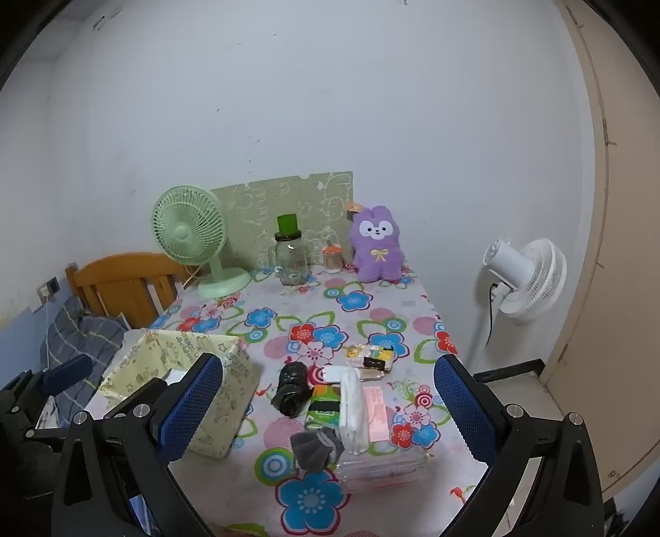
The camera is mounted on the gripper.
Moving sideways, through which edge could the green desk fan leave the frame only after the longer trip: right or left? right
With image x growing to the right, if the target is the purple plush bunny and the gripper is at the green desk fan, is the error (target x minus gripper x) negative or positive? positive
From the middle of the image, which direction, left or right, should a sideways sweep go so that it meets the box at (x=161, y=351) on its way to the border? left
